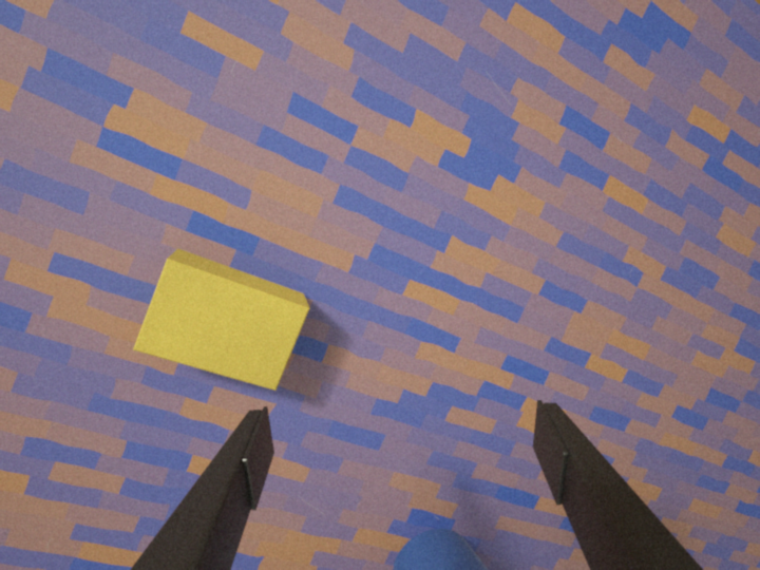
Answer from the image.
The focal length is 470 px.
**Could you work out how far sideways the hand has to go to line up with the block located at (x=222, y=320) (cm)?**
8 centimeters left

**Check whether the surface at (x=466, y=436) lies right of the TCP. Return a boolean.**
True

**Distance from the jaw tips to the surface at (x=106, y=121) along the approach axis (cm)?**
13 centimeters

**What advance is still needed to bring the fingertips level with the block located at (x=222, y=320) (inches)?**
4 inches

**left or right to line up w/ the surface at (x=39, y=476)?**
Left

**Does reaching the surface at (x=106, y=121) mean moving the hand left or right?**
Left

